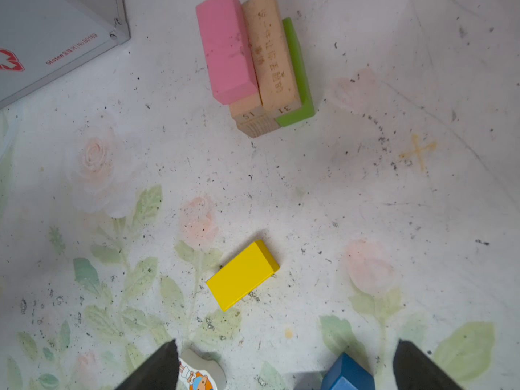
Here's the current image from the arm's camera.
(1) What would a ruler say the yellow block near column 253, row 265 is, lengthwise?
Solution: 6.2 centimeters.
(2) For my lab report, what is the width of the yellow block near column 253, row 265?
Solution: 2.9 centimeters.
(3) The pink block near column 219, row 11 and the yellow block near column 253, row 265: which one is nearer to the camera?
Solution: The pink block.
(4) So how far away from us is the green block near column 301, row 111 in this picture?
Solution: 19.0 centimeters.
(5) Give me the range from the camera to the dark blue block near column 348, row 388.
Solution: 17.0 centimeters.
